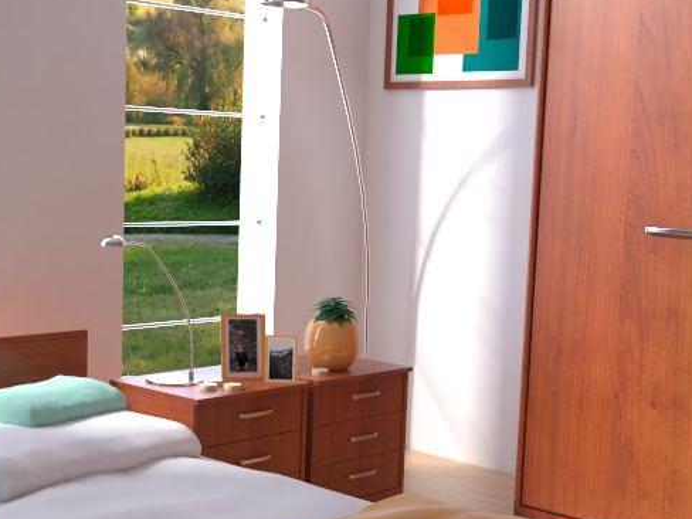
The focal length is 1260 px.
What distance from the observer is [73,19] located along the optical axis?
3.76 m

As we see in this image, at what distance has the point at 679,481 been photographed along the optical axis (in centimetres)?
347

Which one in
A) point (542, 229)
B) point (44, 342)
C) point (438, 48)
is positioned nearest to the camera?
point (44, 342)

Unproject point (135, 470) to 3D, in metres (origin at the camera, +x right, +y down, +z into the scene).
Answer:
(-0.50, 0.50, 2.98)

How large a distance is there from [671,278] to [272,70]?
1671 mm

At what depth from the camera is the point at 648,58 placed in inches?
138

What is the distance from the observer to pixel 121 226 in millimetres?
3952

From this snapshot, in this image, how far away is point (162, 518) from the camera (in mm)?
2575

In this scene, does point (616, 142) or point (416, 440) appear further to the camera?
point (416, 440)

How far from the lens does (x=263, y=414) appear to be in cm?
347

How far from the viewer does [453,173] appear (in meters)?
4.52

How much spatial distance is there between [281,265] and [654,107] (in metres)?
1.54

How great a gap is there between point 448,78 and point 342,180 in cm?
55

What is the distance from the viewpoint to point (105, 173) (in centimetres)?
389

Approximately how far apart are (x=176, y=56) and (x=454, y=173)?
7.12ft

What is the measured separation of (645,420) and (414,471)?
106 centimetres

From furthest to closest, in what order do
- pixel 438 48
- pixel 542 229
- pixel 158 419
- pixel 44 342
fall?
pixel 438 48 → pixel 542 229 → pixel 44 342 → pixel 158 419

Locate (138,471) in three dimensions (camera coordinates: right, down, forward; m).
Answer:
(-0.50, 0.51, 2.97)

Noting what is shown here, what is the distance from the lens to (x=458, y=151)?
4.50 meters

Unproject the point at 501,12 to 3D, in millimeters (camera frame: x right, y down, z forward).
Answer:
(526, -839, 4354)

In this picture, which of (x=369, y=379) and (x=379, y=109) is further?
(x=379, y=109)

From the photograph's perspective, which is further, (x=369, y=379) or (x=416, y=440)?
(x=416, y=440)

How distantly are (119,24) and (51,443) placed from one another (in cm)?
152
